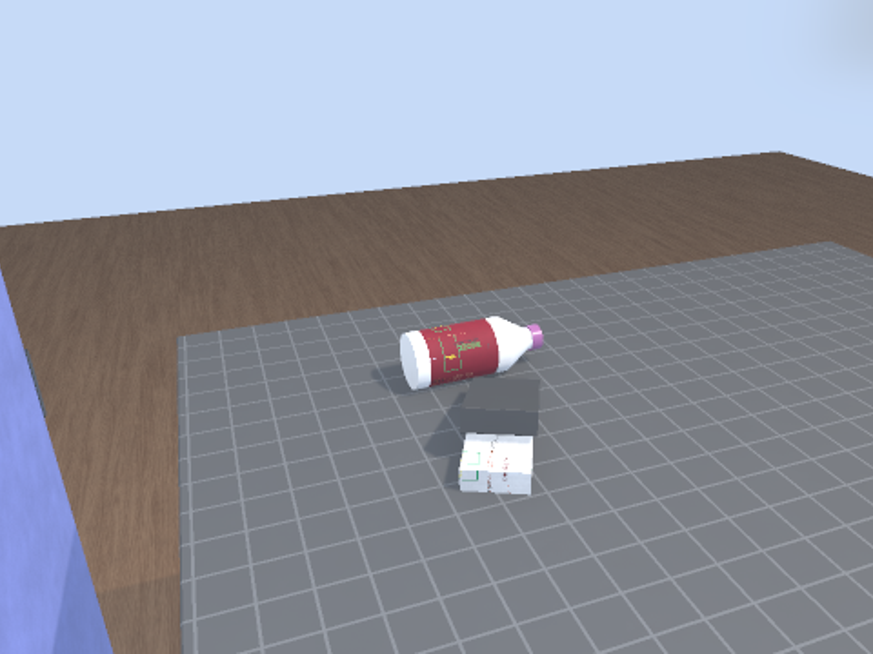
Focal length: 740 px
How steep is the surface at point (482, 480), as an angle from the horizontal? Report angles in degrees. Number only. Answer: 89
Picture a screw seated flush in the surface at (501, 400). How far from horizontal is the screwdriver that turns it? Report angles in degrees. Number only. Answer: 75
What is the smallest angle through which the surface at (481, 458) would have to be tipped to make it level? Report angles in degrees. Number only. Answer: 0
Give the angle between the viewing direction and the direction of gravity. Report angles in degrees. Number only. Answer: 65
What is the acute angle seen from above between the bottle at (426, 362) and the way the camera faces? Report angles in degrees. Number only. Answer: 70
